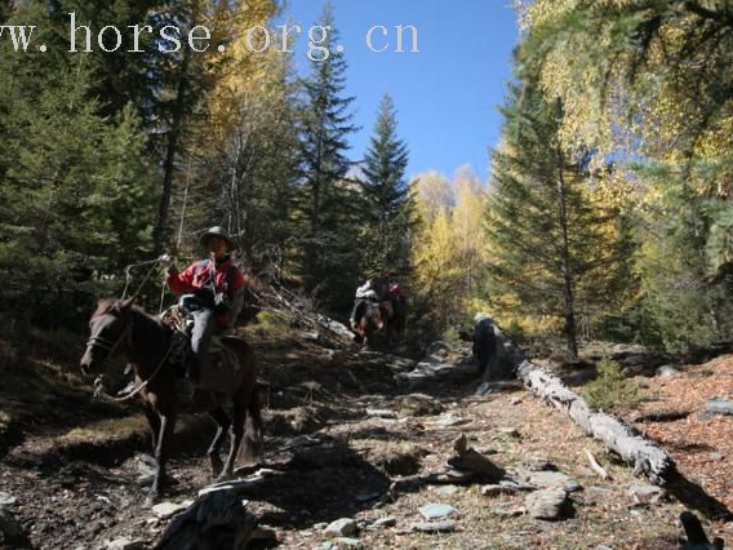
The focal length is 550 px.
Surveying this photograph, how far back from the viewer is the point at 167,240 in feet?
39.5

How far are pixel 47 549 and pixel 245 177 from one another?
16.6 meters

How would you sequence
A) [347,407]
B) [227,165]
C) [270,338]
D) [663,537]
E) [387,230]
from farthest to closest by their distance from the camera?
[387,230] > [227,165] > [270,338] > [347,407] > [663,537]

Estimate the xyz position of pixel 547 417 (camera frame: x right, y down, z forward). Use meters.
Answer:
(3.27, 2.58, 9.97)

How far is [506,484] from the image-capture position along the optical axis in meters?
6.12

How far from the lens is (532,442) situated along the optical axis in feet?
27.8

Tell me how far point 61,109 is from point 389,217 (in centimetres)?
2091

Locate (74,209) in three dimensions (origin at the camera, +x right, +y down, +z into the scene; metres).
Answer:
(-5.06, -1.13, 9.42)

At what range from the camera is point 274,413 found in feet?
31.6

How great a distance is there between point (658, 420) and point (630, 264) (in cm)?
1656

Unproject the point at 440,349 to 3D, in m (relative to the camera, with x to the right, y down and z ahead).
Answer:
(2.60, 2.60, 19.28)

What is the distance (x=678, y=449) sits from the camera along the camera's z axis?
755 cm

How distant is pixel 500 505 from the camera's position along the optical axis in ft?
18.6

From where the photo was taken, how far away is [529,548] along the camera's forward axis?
467cm

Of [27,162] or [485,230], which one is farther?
[485,230]

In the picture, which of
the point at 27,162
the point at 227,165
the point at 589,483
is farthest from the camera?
the point at 227,165

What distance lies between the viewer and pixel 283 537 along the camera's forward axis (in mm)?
4984

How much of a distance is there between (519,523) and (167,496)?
3.75 meters

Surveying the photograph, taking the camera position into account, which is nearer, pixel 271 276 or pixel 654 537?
pixel 654 537

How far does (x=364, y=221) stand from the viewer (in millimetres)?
27736

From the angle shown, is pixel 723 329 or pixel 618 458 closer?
pixel 618 458

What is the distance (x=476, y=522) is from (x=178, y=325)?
4.11 m

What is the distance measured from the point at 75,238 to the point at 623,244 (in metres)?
18.4
